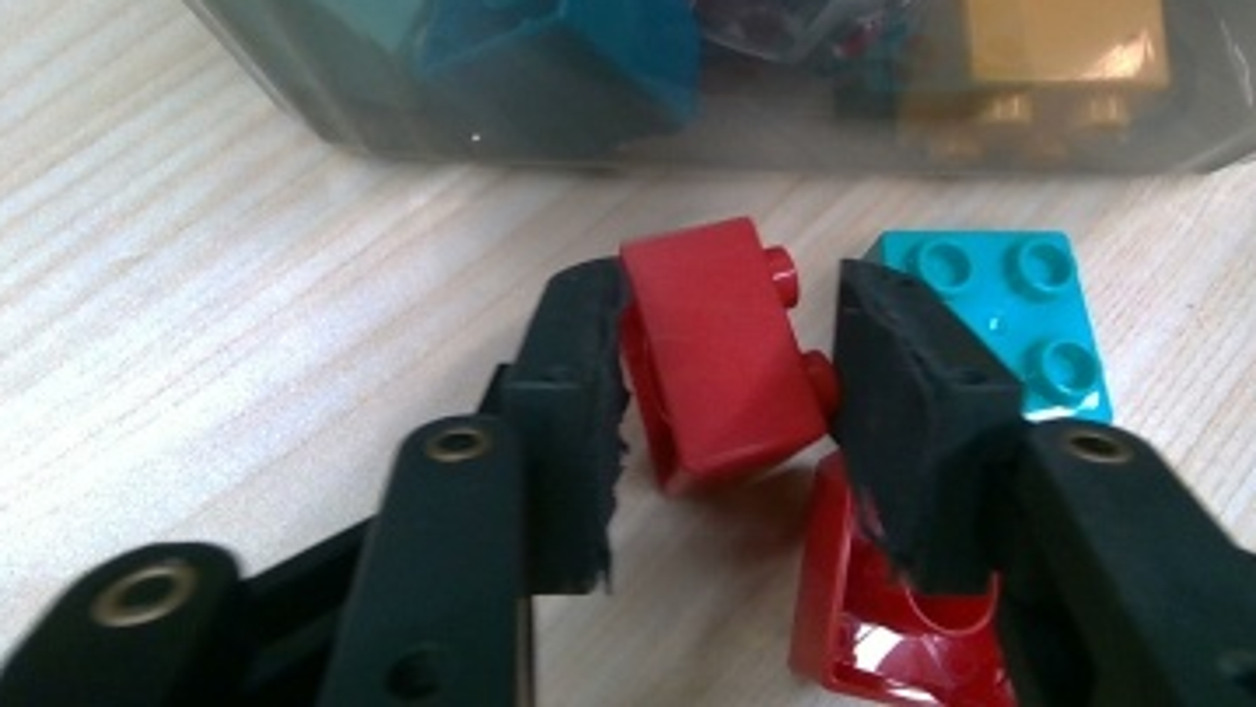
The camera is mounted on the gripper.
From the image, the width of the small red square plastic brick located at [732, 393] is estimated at 2.1 cm.
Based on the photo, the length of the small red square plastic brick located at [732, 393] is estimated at 3.3 cm.
